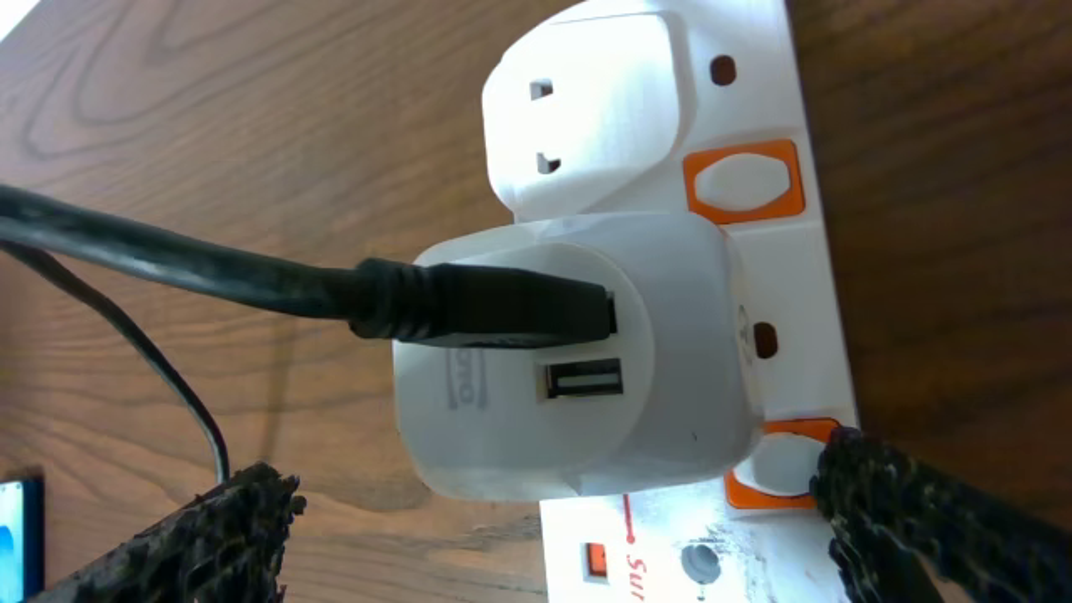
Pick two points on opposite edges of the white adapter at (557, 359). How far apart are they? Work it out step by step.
Real size: about 6.3 cm
Edges: (395, 381), (747, 334)
Apparent size = sqrt((747 - 395)^2 + (381 - 334)^2) = 355 px
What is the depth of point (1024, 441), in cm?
10.0
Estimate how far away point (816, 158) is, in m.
0.122
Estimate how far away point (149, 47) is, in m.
0.300
